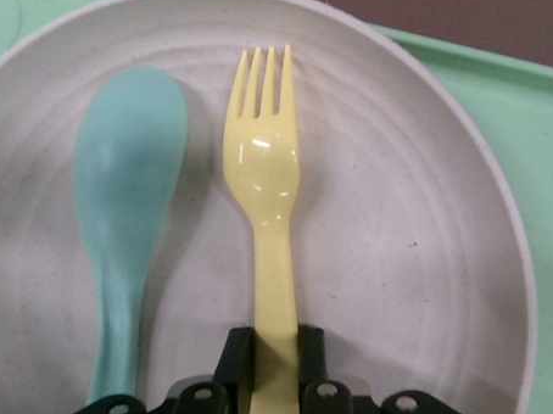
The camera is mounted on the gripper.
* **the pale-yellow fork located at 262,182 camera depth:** 15.3 centimeters.
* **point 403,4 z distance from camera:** 15.9 centimeters.
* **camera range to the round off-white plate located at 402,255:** 15.7 centimeters.
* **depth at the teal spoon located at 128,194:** 14.4 centimeters.
